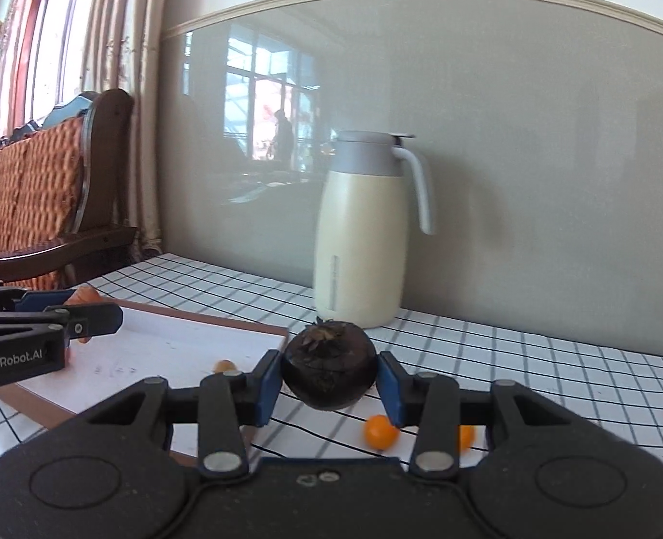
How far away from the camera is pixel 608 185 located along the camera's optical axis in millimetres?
430

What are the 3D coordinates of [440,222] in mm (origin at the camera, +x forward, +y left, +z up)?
(569, -177, 77)

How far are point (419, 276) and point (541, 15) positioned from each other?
1.663 feet

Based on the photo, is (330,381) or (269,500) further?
(330,381)

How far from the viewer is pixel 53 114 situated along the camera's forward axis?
81.1 centimetres

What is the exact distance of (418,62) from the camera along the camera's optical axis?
0.510 m

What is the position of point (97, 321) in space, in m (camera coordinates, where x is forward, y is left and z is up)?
(0.169, 0.130, -0.029)

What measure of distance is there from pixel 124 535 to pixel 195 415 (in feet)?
0.167

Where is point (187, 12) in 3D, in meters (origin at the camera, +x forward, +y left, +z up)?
(0.682, 0.360, 0.645)

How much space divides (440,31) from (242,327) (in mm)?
544

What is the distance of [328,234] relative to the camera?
1.644 feet

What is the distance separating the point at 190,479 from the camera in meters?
0.051

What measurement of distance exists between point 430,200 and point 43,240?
0.904 meters

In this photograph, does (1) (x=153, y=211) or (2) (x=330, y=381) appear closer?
(2) (x=330, y=381)

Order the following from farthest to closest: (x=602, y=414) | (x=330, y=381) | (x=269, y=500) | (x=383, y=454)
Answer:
(x=602, y=414)
(x=383, y=454)
(x=330, y=381)
(x=269, y=500)

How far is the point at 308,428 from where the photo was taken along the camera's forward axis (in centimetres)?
32.2

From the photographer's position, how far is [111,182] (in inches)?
28.86

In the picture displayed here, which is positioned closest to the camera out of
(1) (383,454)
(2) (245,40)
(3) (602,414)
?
(1) (383,454)

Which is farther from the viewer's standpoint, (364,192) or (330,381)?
(364,192)

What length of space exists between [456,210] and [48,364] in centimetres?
56.0

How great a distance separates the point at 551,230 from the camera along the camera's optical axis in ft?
1.614

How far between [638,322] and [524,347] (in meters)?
0.242

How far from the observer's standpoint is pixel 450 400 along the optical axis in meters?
0.080
